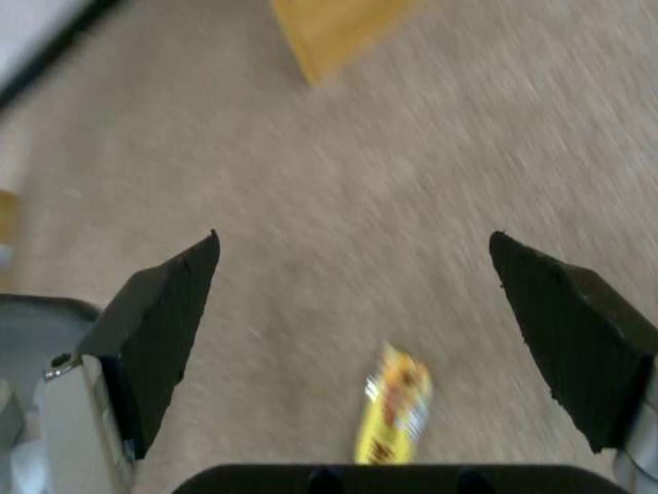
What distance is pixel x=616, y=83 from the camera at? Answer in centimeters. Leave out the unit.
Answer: 33.8
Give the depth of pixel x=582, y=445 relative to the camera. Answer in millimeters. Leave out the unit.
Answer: 276
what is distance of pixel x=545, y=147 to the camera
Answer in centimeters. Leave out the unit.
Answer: 34.9
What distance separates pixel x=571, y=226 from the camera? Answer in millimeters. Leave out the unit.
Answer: 322
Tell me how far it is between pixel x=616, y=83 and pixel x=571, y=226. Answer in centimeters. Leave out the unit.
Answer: 12.5
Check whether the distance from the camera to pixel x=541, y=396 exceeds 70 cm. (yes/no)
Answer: no
